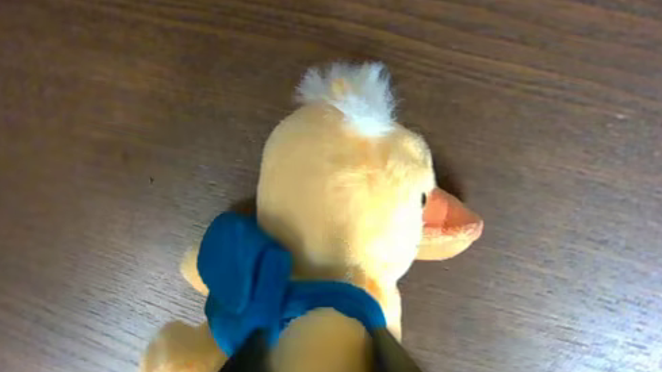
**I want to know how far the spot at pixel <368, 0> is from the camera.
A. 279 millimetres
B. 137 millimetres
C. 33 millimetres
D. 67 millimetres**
B.

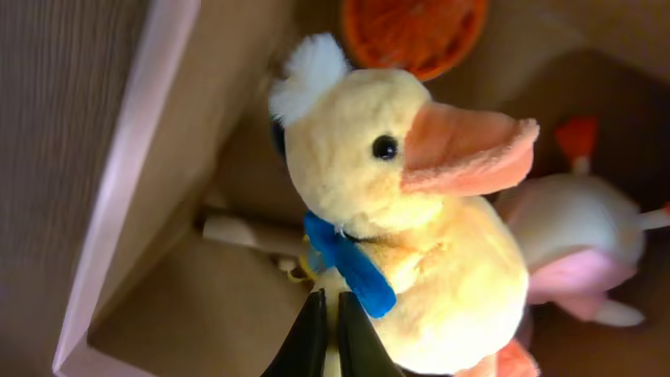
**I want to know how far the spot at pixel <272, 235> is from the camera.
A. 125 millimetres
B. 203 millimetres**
B.

